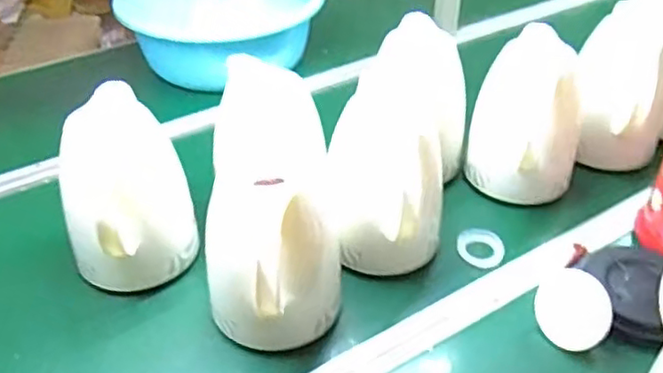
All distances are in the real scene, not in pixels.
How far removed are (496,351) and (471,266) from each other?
5.40 inches

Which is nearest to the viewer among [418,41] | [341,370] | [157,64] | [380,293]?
[341,370]

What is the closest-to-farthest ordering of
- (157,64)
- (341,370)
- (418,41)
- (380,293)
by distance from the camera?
(341,370), (380,293), (418,41), (157,64)

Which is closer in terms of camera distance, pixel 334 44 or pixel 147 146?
pixel 147 146

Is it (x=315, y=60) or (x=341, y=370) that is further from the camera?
(x=315, y=60)

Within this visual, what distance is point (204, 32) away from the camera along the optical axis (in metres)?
1.270

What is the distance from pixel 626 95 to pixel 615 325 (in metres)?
0.340

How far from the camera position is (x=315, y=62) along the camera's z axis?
1308mm

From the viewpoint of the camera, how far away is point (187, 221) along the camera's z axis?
2.667ft

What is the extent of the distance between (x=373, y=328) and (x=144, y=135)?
35.3cm

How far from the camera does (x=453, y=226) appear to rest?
895 millimetres

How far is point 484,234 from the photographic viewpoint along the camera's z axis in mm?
876

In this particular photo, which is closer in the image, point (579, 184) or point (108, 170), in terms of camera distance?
point (108, 170)

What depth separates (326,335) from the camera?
0.753m

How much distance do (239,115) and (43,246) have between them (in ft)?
1.129

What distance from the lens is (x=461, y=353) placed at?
733 millimetres

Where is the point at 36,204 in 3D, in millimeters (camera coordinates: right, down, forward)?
(-436, 27, 953)

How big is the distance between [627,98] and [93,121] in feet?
2.318

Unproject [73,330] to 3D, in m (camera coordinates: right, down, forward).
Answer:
(-0.308, 0.173, 0.770)

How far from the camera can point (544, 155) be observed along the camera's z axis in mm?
865

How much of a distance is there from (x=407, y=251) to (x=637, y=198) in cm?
40.1

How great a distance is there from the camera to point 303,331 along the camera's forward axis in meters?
0.713

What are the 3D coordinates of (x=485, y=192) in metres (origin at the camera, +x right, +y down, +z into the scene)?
(0.228, 0.009, 0.953)
